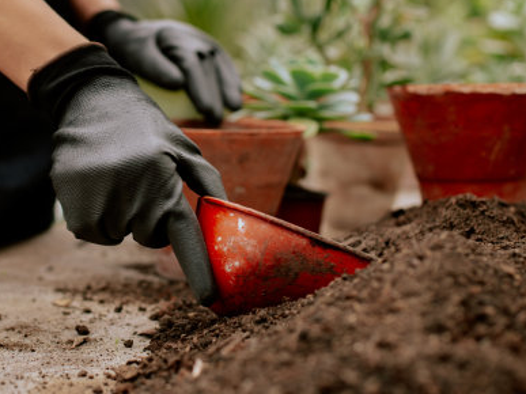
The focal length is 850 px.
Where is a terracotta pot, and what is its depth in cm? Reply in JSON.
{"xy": [476, 136], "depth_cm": 70.3}
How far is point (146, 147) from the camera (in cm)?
56.1
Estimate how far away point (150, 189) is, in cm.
55.6
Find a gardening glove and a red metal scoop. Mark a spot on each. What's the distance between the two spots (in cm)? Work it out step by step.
Gardening glove: at (123, 160), depth ≈ 55.6 cm
Red metal scoop: at (267, 257), depth ≈ 54.1 cm
Difference in the image plane ≈ 11.0 cm
Depth difference = 55.6 − 54.1 = 1.5 cm
Distance = √(difference in the image plane² + depth difference²) = √(11.0² + 1.5²) = 11.1 cm
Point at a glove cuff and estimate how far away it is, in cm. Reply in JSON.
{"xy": [69, 76], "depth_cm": 60.4}
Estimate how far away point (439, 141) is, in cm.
71.7
